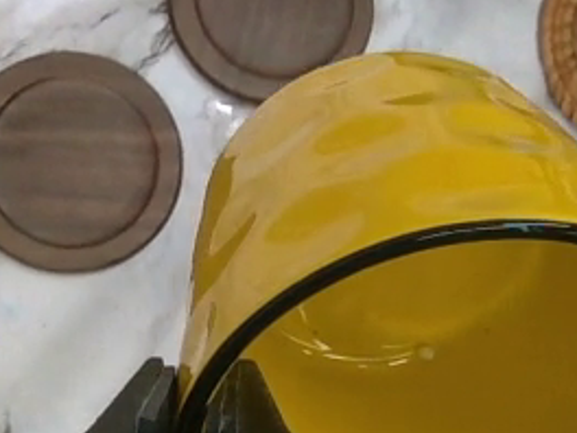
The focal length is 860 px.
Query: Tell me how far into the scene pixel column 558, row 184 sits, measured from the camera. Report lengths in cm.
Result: 12.2 centimetres.
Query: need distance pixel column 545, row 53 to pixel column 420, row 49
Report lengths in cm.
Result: 5.9 centimetres.
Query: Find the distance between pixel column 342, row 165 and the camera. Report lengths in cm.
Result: 13.2 centimetres.
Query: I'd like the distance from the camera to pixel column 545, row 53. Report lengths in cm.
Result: 40.2 centimetres.
